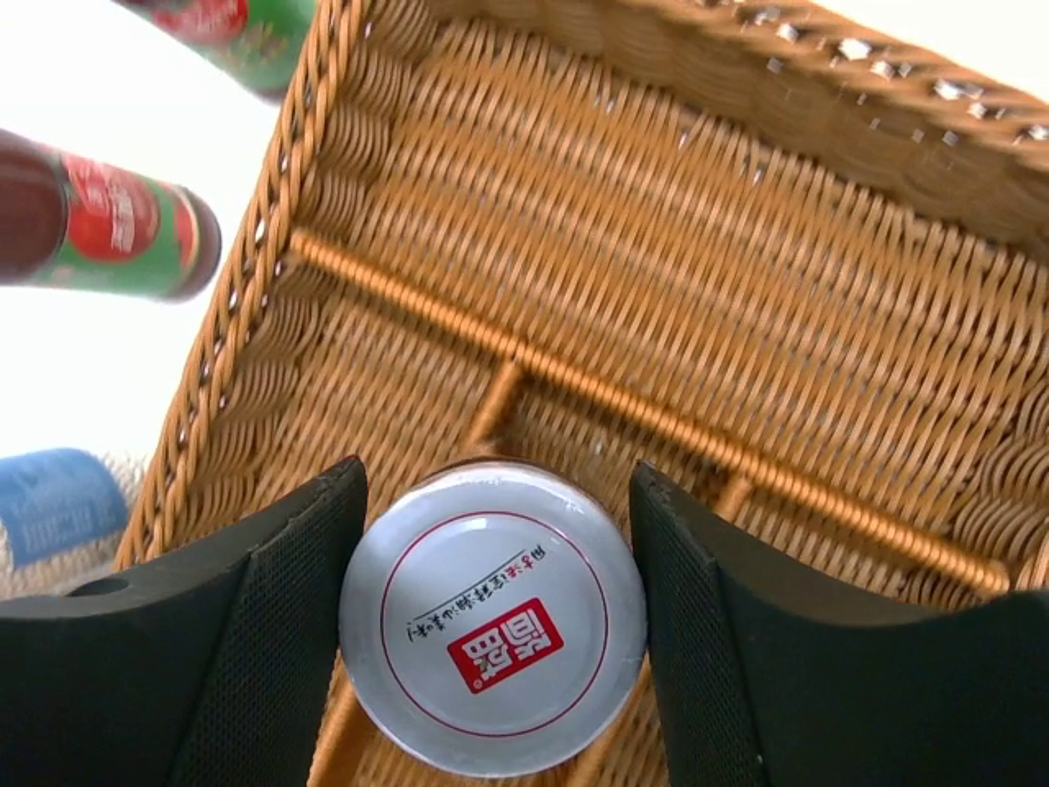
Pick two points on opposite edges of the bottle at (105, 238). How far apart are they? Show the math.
Actual size: about 4.5 cm
Edges: (101, 290), (112, 168)
Size in the image = sqrt((112 - 101)^2 + (290 - 168)^2) = 122 px
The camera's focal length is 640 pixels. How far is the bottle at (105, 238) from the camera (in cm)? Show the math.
Depth = focal length * actual size / size in the image = 640 * 4.5 / 122 = 23.6 cm
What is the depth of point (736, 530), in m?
0.101
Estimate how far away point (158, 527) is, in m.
0.240
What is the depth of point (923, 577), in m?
0.243
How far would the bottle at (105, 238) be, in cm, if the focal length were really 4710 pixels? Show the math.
Depth = focal length * actual size / size in the image = 4710 * 4.5 / 122 = 173.7 cm
